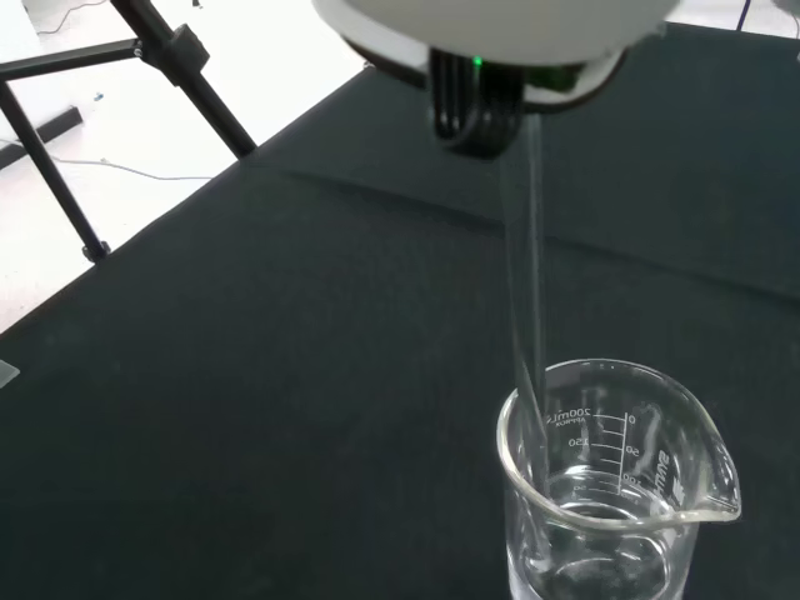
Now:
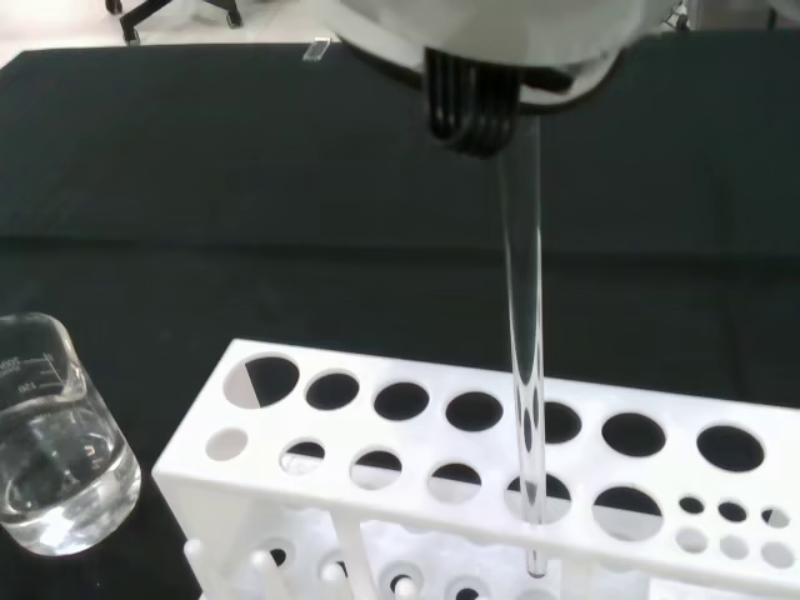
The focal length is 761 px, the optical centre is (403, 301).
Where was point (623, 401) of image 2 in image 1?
out of view
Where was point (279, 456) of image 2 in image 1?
out of view
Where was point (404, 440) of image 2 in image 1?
out of view
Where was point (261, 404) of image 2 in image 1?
out of view
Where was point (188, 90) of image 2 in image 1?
[655, 77]
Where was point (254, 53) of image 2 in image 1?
[733, 44]
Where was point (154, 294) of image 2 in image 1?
[650, 328]
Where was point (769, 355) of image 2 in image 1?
out of view
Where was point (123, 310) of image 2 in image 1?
[613, 339]
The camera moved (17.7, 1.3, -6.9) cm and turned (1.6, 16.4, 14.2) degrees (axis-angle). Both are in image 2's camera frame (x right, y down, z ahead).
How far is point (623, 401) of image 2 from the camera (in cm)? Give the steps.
Same point in image 1: out of view, so can't triangulate
Estimated depth ≈ 28.5 cm
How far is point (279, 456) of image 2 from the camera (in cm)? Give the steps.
Same point in image 1: out of view, so can't triangulate
Estimated depth ≈ 28.1 cm
